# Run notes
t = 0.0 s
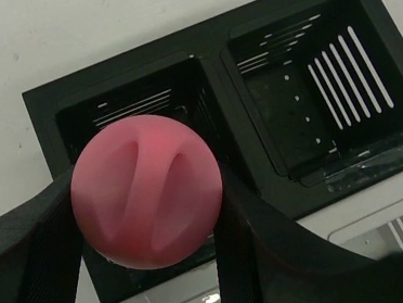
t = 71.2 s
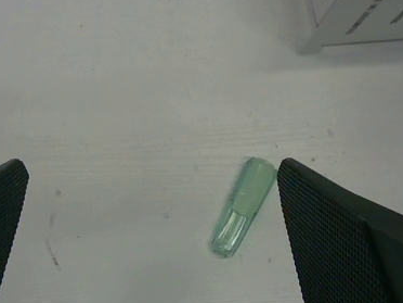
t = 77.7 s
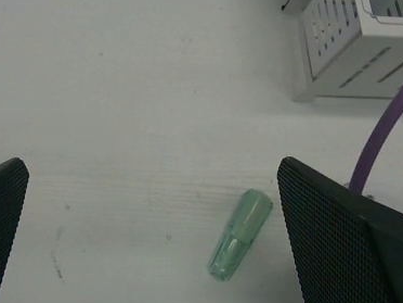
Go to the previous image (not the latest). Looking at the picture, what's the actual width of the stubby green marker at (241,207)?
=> around 2.6 centimetres
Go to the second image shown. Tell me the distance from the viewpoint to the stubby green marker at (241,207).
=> around 34.2 centimetres
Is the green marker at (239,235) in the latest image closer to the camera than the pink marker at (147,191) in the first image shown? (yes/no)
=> no
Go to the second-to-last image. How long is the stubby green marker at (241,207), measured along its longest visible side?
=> around 8.6 centimetres
